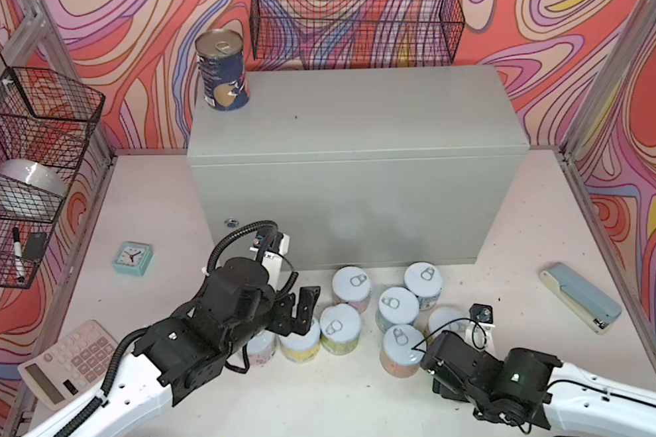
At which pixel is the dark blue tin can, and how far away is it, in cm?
(220, 51), 73.4 cm
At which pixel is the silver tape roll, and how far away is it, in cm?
(28, 187), 71.3 cm
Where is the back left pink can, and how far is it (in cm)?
(351, 285), 92.9 cm
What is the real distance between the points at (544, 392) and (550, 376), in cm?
2.4
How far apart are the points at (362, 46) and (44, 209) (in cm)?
70.8
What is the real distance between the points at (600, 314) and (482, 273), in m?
0.221
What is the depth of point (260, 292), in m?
0.582
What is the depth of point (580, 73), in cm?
112.2
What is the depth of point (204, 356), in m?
0.537
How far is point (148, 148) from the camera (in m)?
1.268
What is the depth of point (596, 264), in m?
1.040
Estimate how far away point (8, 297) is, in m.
0.888
